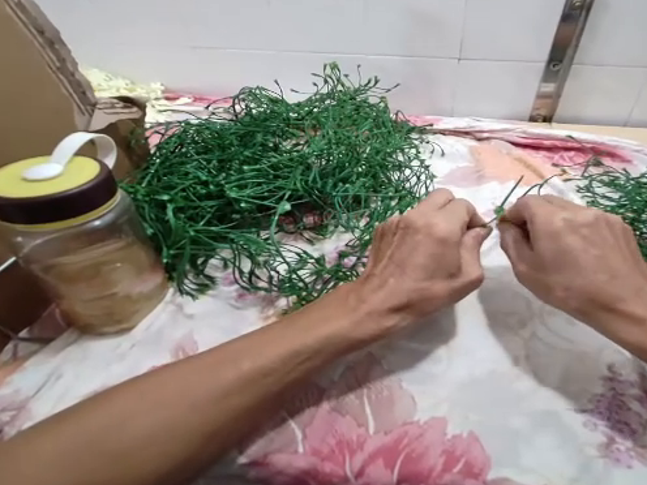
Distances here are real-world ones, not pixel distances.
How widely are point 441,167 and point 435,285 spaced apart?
0.994ft

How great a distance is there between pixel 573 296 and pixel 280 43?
0.630m

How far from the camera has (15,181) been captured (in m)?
0.280

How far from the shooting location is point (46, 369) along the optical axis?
0.389 meters

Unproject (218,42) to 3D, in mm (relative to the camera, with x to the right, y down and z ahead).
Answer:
(-173, -431, 654)

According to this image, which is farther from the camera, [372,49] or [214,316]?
[372,49]

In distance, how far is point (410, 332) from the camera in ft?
1.185

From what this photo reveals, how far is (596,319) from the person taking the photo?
0.824 feet

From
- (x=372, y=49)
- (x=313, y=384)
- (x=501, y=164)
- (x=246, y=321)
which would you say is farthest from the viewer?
(x=372, y=49)

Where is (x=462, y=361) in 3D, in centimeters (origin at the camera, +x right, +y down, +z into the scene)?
(10.8, 11.5, 33.9)

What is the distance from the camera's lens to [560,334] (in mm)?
339

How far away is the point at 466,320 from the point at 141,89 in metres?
0.733

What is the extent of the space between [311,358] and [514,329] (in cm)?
17.1

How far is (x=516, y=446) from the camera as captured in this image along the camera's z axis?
293mm

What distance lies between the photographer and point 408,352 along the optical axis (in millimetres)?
351

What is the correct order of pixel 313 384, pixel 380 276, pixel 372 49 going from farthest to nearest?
pixel 372 49 → pixel 313 384 → pixel 380 276

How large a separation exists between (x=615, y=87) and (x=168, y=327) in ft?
2.362

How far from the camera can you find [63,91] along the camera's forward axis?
380 millimetres

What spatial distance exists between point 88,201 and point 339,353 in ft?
0.656

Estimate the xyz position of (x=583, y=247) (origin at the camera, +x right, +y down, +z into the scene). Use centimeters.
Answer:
(16.7, 0.6, 25.3)

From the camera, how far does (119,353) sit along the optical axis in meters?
0.388

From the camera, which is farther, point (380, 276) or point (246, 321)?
point (246, 321)
